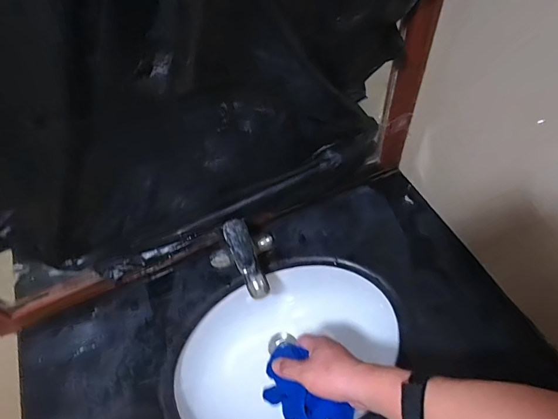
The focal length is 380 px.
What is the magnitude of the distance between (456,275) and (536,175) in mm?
223

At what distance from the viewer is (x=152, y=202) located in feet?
2.055

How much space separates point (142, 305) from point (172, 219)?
0.176 m

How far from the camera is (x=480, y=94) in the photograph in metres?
0.623

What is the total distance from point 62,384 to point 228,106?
0.534 metres

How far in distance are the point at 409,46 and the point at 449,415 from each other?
1.636 ft

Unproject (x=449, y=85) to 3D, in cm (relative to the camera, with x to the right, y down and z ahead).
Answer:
(29.0, -21.0, 65.3)

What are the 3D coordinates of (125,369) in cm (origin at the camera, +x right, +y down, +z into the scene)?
(-26.0, 27.1, 65.0)

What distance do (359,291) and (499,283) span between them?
0.255m

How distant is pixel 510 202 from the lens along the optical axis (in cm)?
64.7

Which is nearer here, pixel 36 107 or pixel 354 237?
pixel 36 107

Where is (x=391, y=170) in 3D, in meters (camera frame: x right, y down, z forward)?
(0.252, -0.087, 0.857)

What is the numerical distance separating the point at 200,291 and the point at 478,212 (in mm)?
537

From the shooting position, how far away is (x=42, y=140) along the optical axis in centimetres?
45.3

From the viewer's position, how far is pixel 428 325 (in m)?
0.676

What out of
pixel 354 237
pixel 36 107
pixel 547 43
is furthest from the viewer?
pixel 354 237

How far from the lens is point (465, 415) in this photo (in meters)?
0.367

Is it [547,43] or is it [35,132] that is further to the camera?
[547,43]

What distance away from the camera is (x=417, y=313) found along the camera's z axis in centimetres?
69.1

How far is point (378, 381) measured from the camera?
449 millimetres

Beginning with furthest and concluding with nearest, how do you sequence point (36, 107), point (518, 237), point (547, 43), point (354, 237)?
point (354, 237)
point (518, 237)
point (547, 43)
point (36, 107)

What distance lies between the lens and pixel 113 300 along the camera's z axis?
2.387 feet

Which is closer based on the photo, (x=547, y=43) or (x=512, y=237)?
(x=547, y=43)
